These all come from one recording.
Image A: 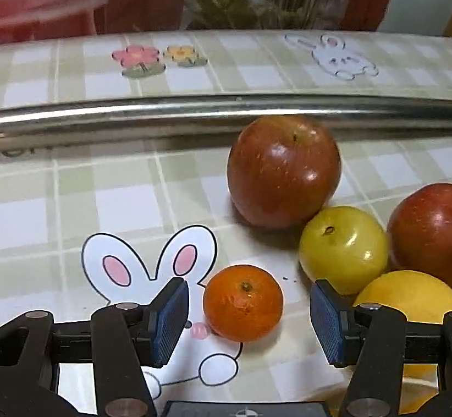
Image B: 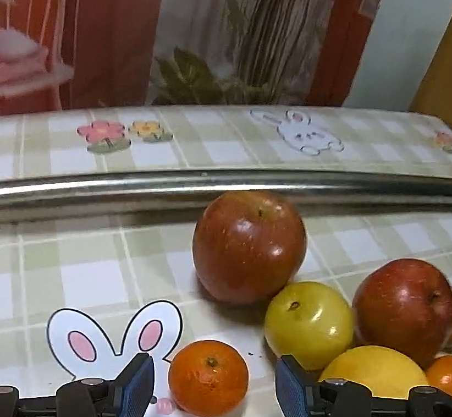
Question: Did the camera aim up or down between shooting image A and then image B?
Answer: up

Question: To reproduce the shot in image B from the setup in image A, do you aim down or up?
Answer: up

